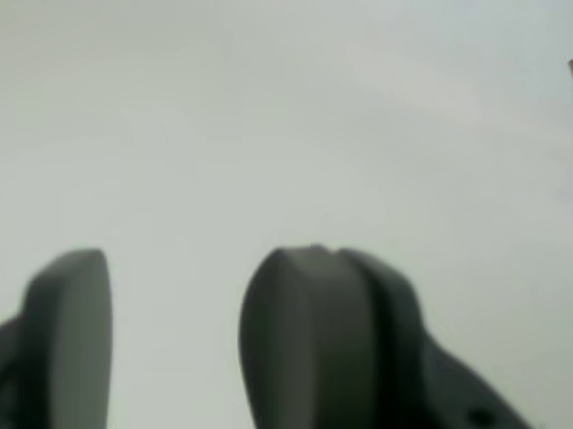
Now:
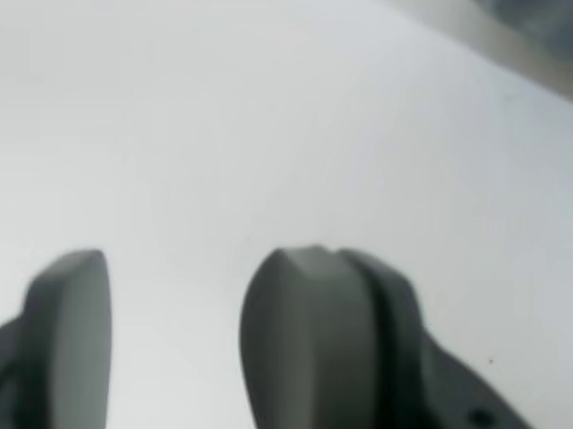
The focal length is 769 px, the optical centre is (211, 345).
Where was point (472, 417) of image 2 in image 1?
on the gripper
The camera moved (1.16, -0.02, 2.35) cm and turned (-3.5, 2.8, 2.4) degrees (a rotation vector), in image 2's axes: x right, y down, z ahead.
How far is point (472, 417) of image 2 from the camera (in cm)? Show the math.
Same point in image 1: it moves with the camera, so can't triangulate
Depth ~ 8.5 cm
